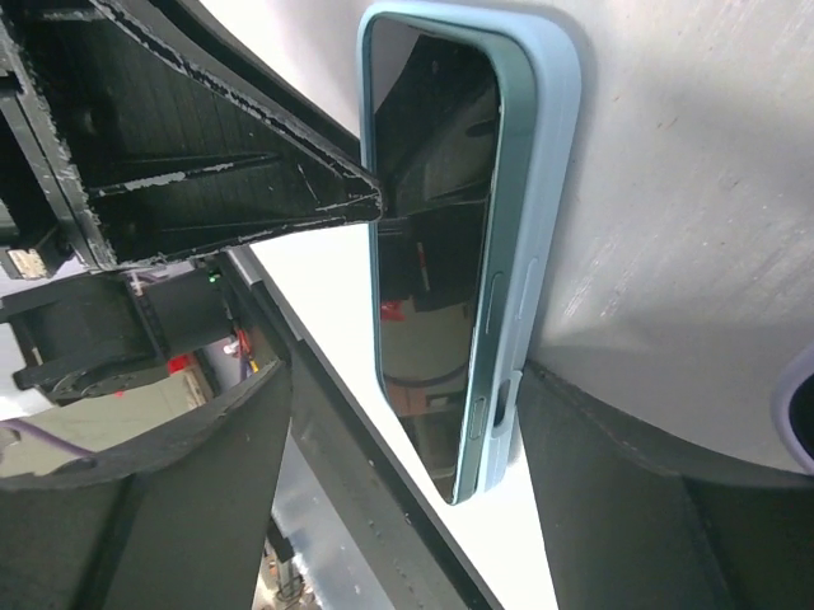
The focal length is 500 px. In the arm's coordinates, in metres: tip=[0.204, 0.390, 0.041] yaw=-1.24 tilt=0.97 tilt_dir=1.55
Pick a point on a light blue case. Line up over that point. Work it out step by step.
Light blue case: pixel (532, 56)
Where the gripper would land: (443, 351)
Gap right in the picture: about 0.018 m
Gap up in the picture: about 0.085 m
Picture right, in the arm's axes = (cos(yaw), sin(yaw)) = (cos(-1.24), sin(-1.24)) = (0.325, -0.946)
Picture up, in the arm's axes = (-sin(yaw), cos(yaw)) = (0.946, 0.325)
Move = gap right * picture right + gap up * picture up = 0.018 * (0.325, -0.946) + 0.085 * (0.946, 0.325) = (0.086, 0.011) m
New position = tip + move = (0.204, 0.390) + (0.086, 0.011) = (0.290, 0.401) m
Distance to move = sqrt(0.086^2 + 0.011^2) = 0.087 m
Lined up to begin with (within 0.02 m)? 0.087 >= 0.02, so no
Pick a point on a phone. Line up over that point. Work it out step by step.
Phone: pixel (464, 85)
Where the gripper would land: (443, 351)
Gap right in the picture: about 0.000 m
Gap up in the picture: about 0.078 m
Picture right, in the arm's axes = (cos(yaw), sin(yaw)) = (cos(-1.24), sin(-1.24)) = (0.325, -0.946)
Picture up, in the arm's axes = (-sin(yaw), cos(yaw)) = (0.946, 0.325)
Move = gap right * picture right + gap up * picture up = 0.000 * (0.325, -0.946) + 0.078 * (0.946, 0.325) = (0.074, 0.025) m
New position = tip + move = (0.204, 0.390) + (0.074, 0.025) = (0.278, 0.415) m
Distance to move = sqrt(0.074^2 + 0.025^2) = 0.078 m
Lined up to begin with (within 0.02 m)? 0.078 >= 0.02, so no
